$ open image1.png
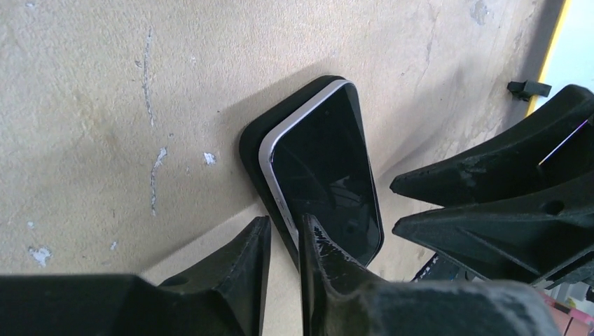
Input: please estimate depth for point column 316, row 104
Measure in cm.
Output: 15.0 cm
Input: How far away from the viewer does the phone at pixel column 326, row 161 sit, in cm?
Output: 16.6 cm
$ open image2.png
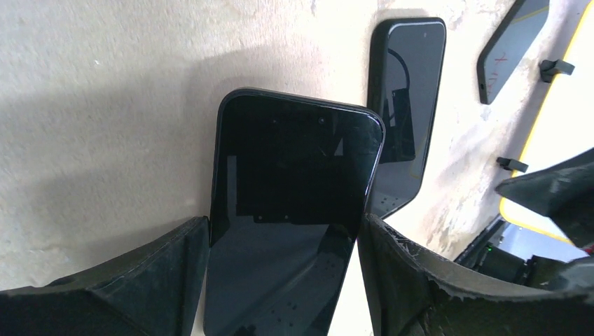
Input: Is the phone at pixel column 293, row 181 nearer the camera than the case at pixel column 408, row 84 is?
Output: Yes
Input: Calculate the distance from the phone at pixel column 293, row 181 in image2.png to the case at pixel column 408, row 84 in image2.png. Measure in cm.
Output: 12.9 cm
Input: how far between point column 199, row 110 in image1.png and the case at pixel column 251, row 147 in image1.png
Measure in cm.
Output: 2.8 cm
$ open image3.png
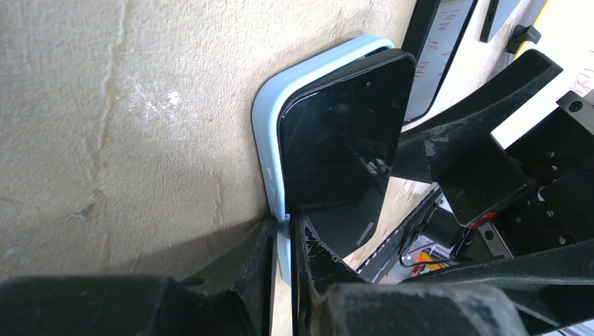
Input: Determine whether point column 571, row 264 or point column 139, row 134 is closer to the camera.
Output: Point column 139, row 134
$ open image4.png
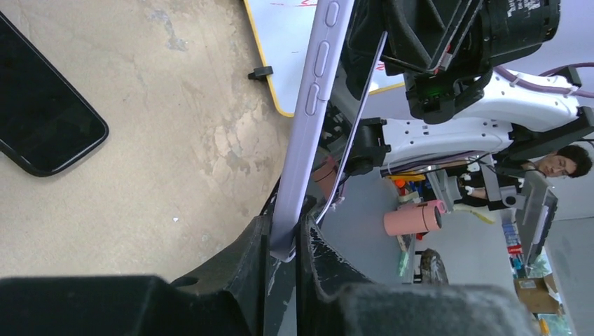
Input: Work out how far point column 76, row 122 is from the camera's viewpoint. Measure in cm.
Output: 26.7 cm
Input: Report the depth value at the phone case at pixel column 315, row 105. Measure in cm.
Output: 11.8 cm
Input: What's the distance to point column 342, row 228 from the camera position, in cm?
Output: 62.5 cm
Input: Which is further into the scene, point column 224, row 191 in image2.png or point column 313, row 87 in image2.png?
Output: Point column 313, row 87 in image2.png
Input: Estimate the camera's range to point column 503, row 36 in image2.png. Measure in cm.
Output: 30.3 cm
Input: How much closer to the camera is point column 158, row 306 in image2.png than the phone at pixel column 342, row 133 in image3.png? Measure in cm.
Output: 3.6 cm
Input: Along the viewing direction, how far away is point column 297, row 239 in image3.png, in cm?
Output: 10.6 cm
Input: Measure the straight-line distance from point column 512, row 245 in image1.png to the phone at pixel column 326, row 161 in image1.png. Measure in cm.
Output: 11.8 cm
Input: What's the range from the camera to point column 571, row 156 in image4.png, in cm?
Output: 188.7 cm
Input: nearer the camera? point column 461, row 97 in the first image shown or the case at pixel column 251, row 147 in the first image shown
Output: The case at pixel column 251, row 147 in the first image shown
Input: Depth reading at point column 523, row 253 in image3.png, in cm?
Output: 18.1 cm
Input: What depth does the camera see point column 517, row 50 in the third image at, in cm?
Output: 46.3 cm
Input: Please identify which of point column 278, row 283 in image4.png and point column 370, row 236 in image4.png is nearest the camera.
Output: Point column 278, row 283 in image4.png
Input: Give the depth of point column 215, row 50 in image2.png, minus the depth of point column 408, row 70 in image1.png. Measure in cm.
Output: -9.2 cm
